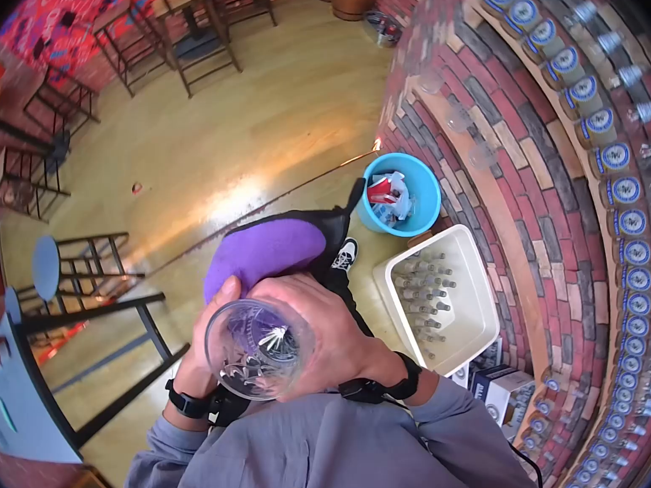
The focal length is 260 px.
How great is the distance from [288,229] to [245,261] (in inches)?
1.71

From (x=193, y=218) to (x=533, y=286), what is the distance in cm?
177.7

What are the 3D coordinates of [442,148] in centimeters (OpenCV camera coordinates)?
(47.8, -39.5, 93.6)

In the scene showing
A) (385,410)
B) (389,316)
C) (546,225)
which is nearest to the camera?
(385,410)

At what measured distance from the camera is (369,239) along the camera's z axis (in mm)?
1281

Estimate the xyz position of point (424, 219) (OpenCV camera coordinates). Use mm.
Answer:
(454, -117, 1127)

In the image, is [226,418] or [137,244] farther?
[137,244]

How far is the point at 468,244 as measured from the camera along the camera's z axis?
3.453 ft

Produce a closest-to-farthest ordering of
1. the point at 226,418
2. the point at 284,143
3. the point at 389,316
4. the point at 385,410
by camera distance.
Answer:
the point at 226,418
the point at 385,410
the point at 389,316
the point at 284,143

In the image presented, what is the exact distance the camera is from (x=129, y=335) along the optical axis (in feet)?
3.07

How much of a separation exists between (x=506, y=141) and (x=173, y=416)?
3.294ft

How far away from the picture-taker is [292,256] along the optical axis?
210 millimetres

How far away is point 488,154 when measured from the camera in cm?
71.3

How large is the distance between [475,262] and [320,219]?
3.564 ft

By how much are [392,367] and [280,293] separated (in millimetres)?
145

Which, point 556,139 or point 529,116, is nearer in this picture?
point 556,139

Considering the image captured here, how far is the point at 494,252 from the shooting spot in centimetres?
94.6

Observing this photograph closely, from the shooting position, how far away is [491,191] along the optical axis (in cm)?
72.6

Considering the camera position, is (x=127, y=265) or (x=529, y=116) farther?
(x=127, y=265)

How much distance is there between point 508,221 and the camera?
2.388 ft

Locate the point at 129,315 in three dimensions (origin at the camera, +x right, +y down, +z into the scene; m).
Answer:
(-0.934, 0.325, 0.939)

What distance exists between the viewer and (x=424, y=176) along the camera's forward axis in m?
1.07

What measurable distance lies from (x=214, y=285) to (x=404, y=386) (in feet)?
0.77
